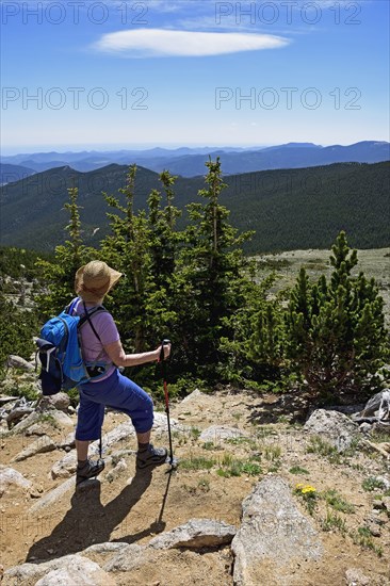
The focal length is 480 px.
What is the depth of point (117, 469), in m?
6.486
